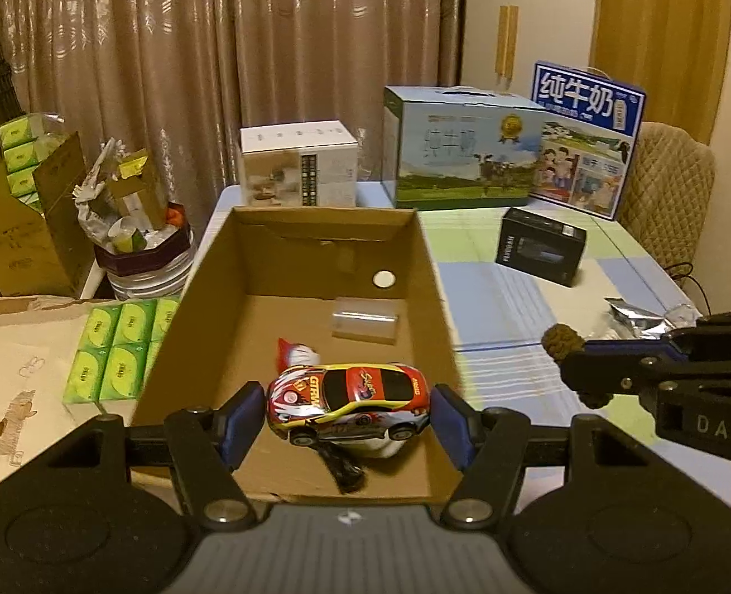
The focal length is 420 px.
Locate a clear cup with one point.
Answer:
[365,324]

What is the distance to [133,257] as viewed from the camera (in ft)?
3.23

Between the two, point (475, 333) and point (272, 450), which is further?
point (475, 333)

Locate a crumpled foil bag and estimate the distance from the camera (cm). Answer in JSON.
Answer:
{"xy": [644, 321], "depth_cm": 45.3}

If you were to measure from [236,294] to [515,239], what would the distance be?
38.6 cm

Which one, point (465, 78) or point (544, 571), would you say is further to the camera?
point (465, 78)

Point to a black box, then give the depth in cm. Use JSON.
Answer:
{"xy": [541, 252], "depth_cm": 55.5}

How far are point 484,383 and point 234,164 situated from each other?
1398mm

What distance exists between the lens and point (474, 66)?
1.25 meters

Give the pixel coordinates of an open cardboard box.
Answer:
[432,296]

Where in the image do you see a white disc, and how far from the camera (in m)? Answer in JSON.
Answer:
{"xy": [383, 278], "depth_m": 0.501}

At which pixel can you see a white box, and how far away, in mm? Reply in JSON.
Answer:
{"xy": [298, 162], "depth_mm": 602}

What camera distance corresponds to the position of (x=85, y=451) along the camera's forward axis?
7.3 centimetres

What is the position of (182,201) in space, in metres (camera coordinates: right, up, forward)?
(-0.759, 0.396, 1.581)

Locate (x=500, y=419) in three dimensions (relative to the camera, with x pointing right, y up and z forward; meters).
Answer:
(0.033, -0.030, 0.096)

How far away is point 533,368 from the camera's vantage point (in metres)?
0.44

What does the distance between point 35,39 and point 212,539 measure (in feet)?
6.33

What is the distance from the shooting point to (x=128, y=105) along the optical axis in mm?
1297

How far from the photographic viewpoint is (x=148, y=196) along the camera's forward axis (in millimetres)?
977

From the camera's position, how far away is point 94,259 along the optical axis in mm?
1089

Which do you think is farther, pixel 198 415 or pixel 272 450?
pixel 272 450

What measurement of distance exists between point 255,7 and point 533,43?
0.94 meters

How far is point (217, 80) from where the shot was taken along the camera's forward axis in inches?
50.66
